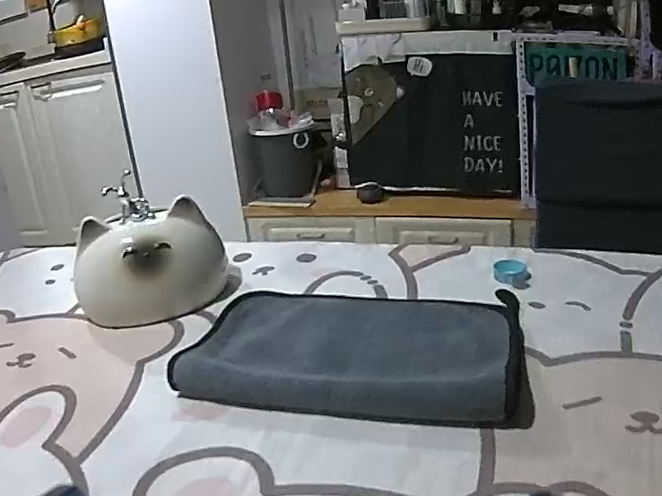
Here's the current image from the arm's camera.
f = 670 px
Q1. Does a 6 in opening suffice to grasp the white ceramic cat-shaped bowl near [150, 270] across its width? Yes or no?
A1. Yes.

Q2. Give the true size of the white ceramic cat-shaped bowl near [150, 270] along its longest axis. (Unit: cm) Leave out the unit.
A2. 17.4

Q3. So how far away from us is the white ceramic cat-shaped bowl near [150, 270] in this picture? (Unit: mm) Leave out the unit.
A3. 700

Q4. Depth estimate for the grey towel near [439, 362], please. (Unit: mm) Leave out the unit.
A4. 578

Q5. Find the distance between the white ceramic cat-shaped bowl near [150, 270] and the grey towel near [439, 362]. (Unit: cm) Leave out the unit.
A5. 32.3

